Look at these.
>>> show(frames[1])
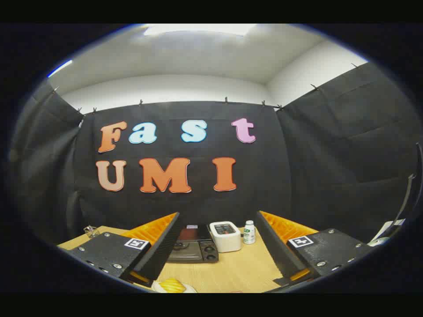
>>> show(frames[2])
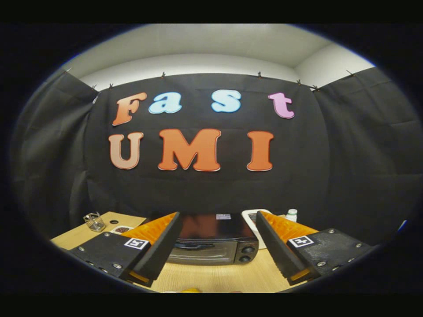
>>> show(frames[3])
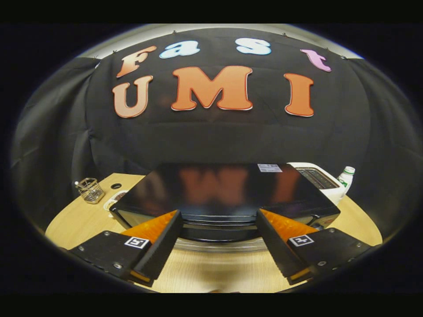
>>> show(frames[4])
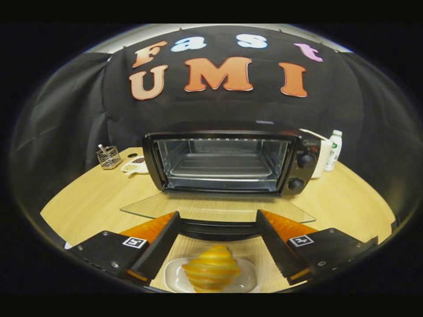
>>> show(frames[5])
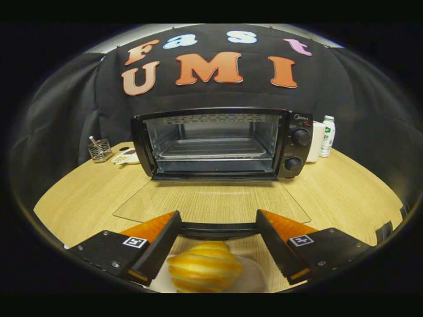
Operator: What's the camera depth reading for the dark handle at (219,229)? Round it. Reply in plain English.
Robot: Its depth is about 15 centimetres.
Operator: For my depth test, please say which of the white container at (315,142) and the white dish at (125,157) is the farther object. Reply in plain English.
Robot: The white dish is the more distant one.
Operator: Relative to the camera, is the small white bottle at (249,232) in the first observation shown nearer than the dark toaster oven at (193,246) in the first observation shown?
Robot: nope
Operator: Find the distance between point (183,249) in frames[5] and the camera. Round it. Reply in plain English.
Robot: Around 16 centimetres.
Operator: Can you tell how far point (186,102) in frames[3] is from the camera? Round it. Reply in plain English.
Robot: Its depth is about 66 centimetres.
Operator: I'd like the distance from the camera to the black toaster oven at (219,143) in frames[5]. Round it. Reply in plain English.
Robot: About 37 centimetres.
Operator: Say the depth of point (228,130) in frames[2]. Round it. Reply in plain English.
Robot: The depth is 86 centimetres.
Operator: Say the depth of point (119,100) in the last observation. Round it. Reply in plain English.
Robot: Its depth is about 81 centimetres.
